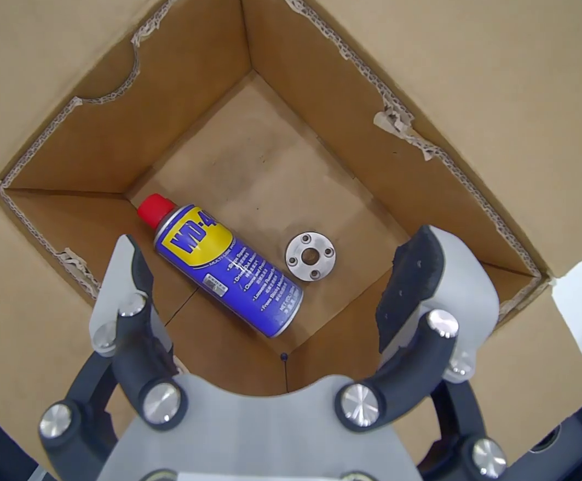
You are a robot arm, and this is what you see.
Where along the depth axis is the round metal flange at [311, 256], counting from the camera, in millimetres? 310 millimetres
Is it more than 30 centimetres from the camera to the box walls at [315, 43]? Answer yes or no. No
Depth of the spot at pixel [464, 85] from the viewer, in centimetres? 14.6 centimetres
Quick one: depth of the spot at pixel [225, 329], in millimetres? 273 millimetres
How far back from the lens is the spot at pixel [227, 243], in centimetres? 26.1 centimetres
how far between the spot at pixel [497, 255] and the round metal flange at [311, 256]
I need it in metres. 0.174 metres
